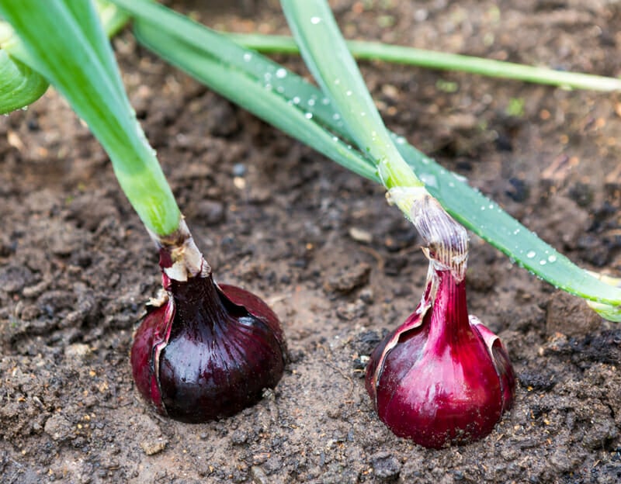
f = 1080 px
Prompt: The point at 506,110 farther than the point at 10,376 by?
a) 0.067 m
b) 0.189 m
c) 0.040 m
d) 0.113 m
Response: b

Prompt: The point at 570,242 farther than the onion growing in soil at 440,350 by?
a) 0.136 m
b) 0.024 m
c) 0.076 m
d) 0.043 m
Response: a

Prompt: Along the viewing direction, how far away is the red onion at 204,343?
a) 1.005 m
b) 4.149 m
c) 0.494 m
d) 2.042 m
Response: c

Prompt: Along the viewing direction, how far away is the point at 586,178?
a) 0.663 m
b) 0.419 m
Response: a

